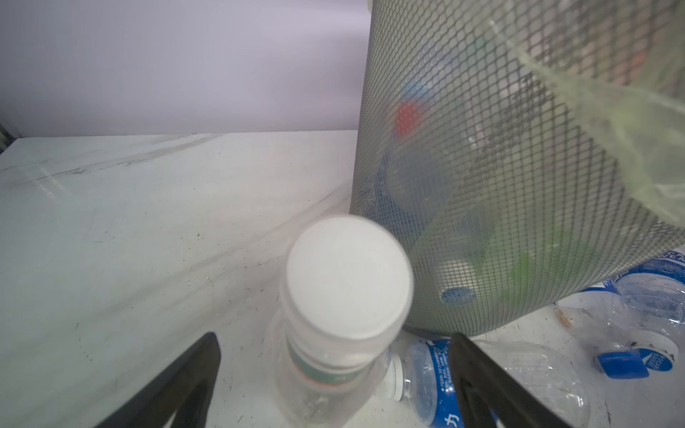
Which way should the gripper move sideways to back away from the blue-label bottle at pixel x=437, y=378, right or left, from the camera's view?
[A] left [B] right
A
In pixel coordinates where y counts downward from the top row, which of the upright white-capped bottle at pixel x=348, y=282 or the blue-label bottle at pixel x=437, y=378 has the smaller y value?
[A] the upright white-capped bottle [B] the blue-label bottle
A
